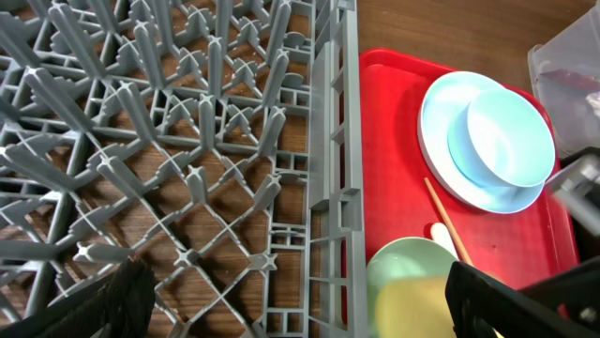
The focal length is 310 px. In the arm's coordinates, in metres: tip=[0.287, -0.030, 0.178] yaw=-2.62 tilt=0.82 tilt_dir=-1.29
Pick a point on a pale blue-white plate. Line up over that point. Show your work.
Pale blue-white plate: pixel (457, 87)
Going straight down, the gripper lands at: (246, 275)
Error right in the image ≈ 0.254 m
Error up in the image ≈ 0.229 m
Image right, in the arm's axes = (cos(yaw), sin(yaw)) = (cos(-2.62), sin(-2.62)) = (-0.867, -0.498)
Image up, in the arm's axes = (-sin(yaw), cos(yaw)) = (0.498, -0.867)
Move = error right · image right + error up · image up = 0.254 · (-0.867, -0.498) + 0.229 · (0.498, -0.867) = (-0.106, -0.325) m
New position = tip + move = (0.287, -0.030) + (-0.106, -0.325) = (0.181, -0.355) m
Distance to move = √((-0.106)² + (-0.325)²) = 0.342 m
Lined up already (within 0.02 m)? 0.342 ≥ 0.02, so no
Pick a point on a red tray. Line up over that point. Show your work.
Red tray: pixel (519, 244)
Going straight down, the gripper lands at: (246, 275)
Error right in the image ≈ 0.320 m
Error up in the image ≈ 0.034 m
Image right, in the arm's axes = (cos(yaw), sin(yaw)) = (cos(-2.62), sin(-2.62)) = (-0.867, -0.498)
Image up, in the arm's axes = (-sin(yaw), cos(yaw)) = (0.498, -0.867)
Move = error right · image right + error up · image up = 0.320 · (-0.867, -0.498) + 0.034 · (0.498, -0.867) = (-0.261, -0.189) m
New position = tip + move = (0.287, -0.030) + (-0.261, -0.189) = (0.026, -0.219) m
Distance to move = √((-0.261)² + (-0.189)²) = 0.322 m
Lined up already (within 0.02 m)? 0.322 ≥ 0.02, so no
